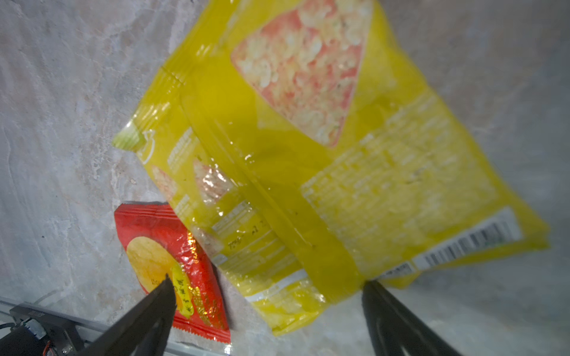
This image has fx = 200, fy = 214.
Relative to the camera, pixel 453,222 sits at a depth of 8 cm.
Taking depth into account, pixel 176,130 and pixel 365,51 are 9 cm apart.
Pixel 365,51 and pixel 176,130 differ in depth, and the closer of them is pixel 365,51.
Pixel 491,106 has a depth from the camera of 7 cm.
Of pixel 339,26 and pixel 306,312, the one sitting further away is pixel 306,312.
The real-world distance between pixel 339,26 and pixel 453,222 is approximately 8 cm.
